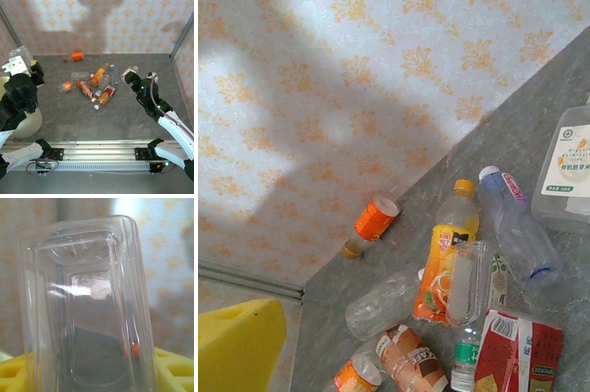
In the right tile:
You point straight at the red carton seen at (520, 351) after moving 0.07 metres right and 0.18 metres down.
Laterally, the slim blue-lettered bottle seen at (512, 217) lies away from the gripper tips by 0.08 metres right.
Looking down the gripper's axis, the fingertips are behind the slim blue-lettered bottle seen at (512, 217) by 0.25 metres.
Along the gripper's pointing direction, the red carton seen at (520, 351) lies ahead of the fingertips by 0.12 metres.
